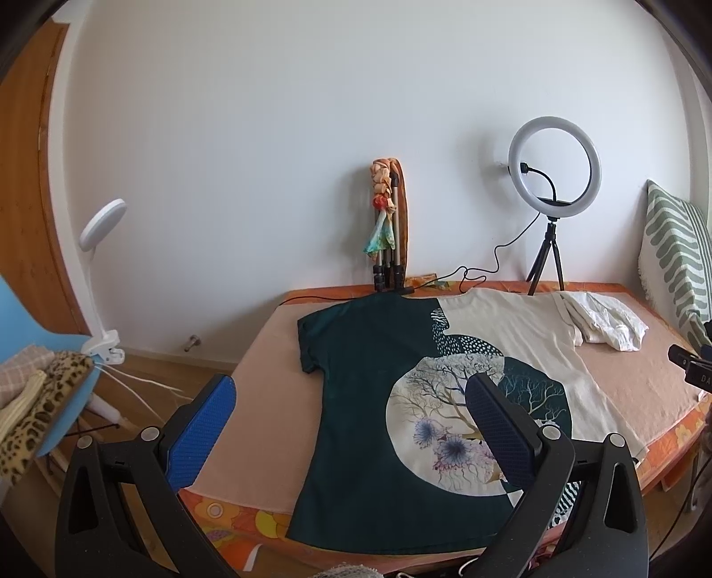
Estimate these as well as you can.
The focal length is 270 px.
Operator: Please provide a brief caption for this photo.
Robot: Shirt laid out on a table
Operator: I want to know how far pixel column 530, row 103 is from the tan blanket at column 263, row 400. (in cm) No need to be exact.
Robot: approximately 93 cm
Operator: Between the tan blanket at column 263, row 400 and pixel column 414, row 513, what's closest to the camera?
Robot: pixel column 414, row 513
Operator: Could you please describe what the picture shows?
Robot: A two-toned shirt with a tree design lies on a cloth-covered surface against a white wall, with a ring light standing behind it and gripper jaws visible in the foreground.
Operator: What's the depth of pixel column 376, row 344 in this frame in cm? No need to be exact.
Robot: approximately 51 cm
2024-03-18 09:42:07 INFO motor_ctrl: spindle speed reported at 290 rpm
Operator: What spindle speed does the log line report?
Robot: The log line reports a spindle speed of 290 rpm.
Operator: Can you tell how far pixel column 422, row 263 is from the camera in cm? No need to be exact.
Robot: approximately 73 cm
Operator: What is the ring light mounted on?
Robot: A small black tripod
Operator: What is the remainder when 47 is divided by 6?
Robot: The remainder is 5.
